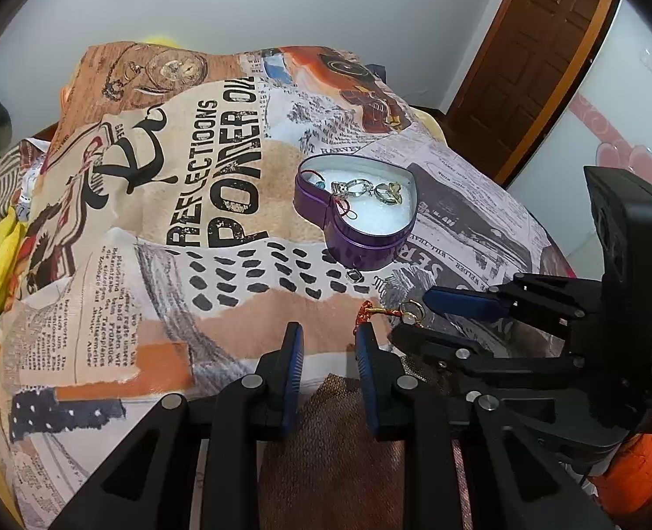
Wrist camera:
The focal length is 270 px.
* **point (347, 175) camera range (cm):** 21.3
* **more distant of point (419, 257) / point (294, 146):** point (294, 146)
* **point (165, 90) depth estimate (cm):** 33.1
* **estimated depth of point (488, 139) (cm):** 156.0
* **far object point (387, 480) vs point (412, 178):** point (412, 178)
